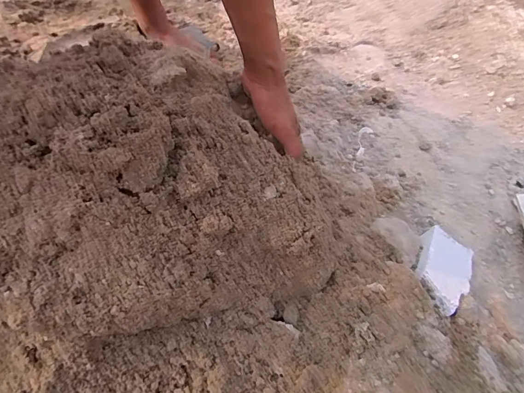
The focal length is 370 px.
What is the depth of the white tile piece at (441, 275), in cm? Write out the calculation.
Endpoints: (443, 230), (443, 314)
True size ≈ 12.1 cm
Size in pixels = 314 - 230 = 84 px
Distance from the camera = focal length · true size / size in pixels = 370 · 12.1 / 84 = 53.3 cm
